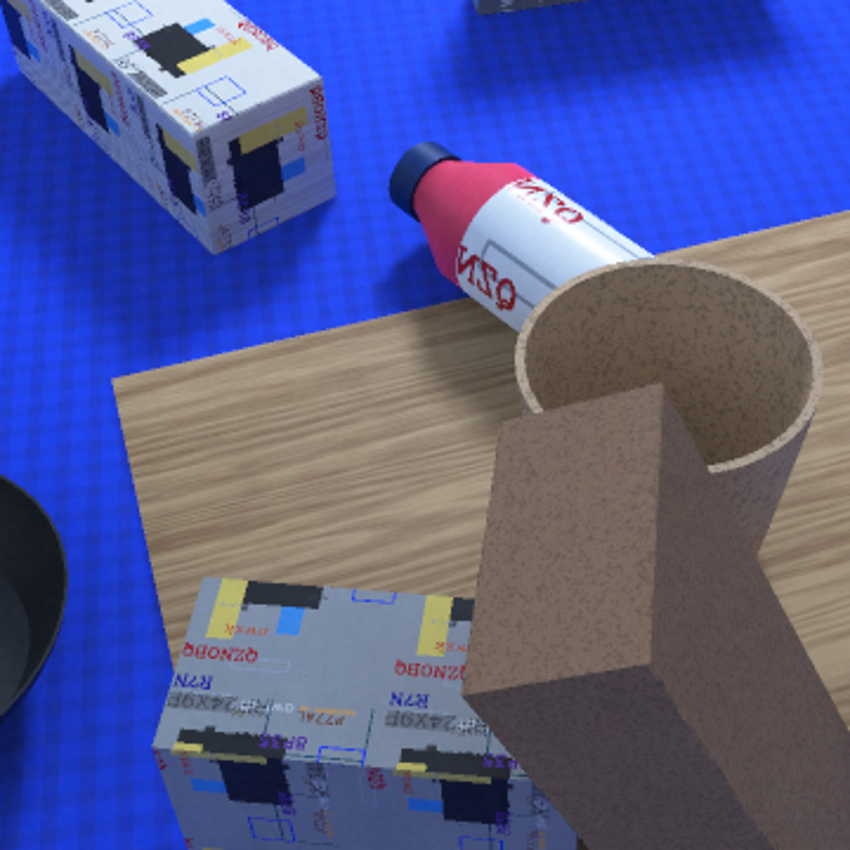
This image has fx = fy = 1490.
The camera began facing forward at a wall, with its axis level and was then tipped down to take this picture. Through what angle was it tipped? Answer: 47°
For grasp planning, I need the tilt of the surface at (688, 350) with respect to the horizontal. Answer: 83°
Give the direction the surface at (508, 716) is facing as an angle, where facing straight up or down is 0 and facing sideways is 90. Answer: 90°
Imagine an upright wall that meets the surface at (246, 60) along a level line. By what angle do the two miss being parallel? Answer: 90°
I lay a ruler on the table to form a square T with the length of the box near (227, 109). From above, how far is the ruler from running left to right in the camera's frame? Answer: 34°
